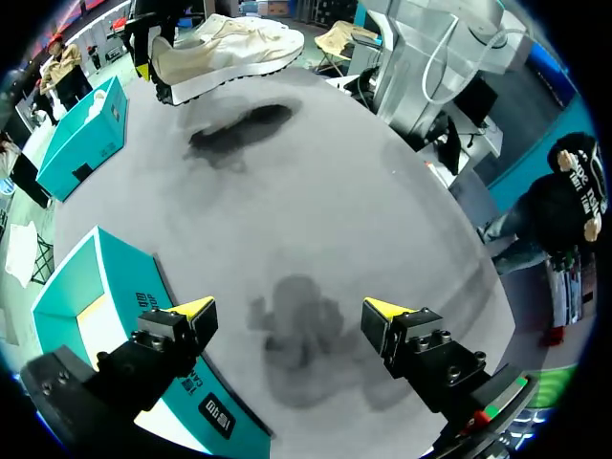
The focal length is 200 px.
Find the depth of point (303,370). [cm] 24.3 cm.
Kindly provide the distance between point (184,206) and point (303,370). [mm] 334 mm.
